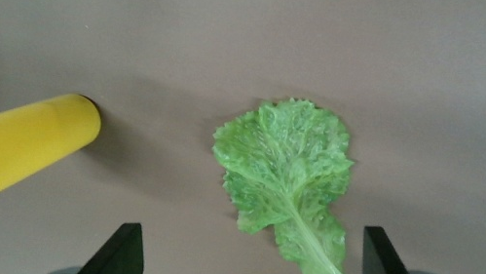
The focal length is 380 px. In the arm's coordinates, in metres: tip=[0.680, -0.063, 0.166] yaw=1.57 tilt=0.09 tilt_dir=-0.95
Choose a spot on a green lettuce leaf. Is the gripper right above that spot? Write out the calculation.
Green lettuce leaf: at (281, 151)
Going straight down, the gripper lands at: (279, 139)
Error right in the picture ~ 0.002 m
Error up in the picture ~ -0.010 m
Picture right, in the arm's axes = (cos(yaw), sin(yaw)) = (cos(1.57), sin(1.57)) = (0.001, 1.000)
Picture up, in the arm's axes = (-sin(yaw), cos(yaw)) = (-1.000, 0.001)
Move = error right * picture right + error up * picture up = 0.002 * (0.001, 1.000) + (-0.010) * (-1.000, 0.001) = (0.010, 0.002) m
Goal = tip + move = (0.680, -0.063) + (0.010, 0.002) = (0.690, -0.061) m
Distance to move = sqrt(0.010**2 + 0.002**2) = 0.010 m
Lined up (within 0.02 m)? 0.010 < 0.02, so yes
